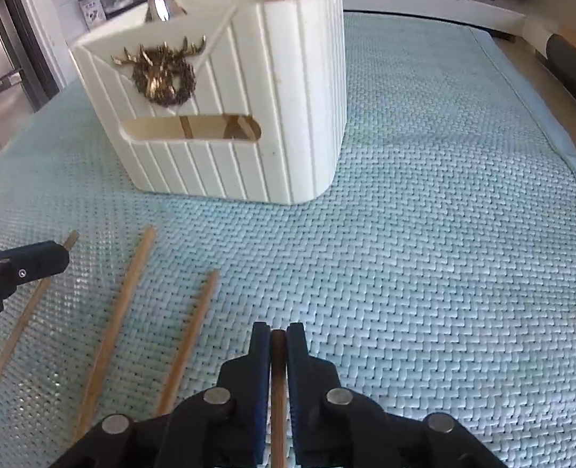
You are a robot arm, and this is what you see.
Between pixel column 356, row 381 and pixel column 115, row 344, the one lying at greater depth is pixel column 115, row 344.
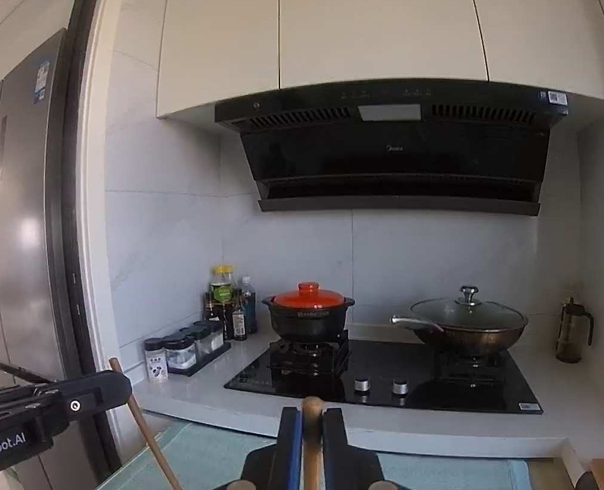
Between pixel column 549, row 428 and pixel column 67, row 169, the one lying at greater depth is pixel column 67, row 169.
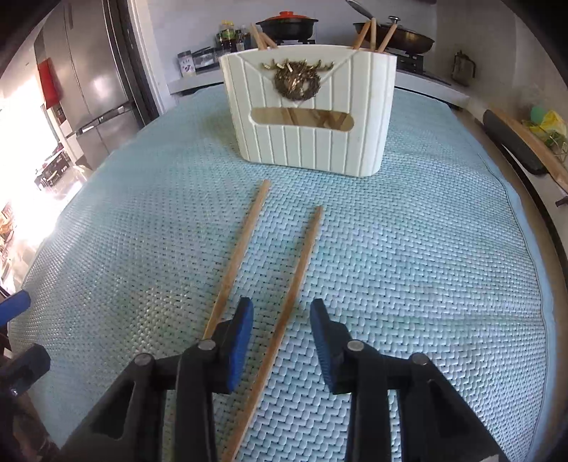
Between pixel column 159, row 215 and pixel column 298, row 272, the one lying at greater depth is pixel column 159, row 215.
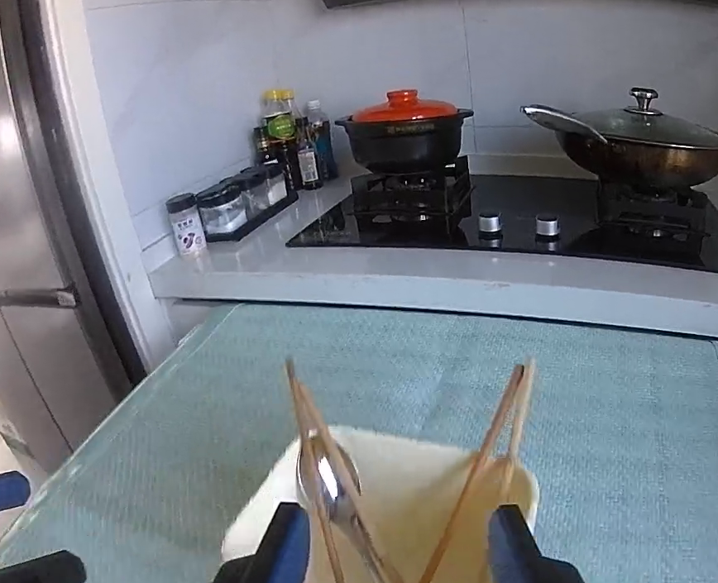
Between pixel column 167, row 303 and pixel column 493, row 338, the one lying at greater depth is pixel column 167, row 303.
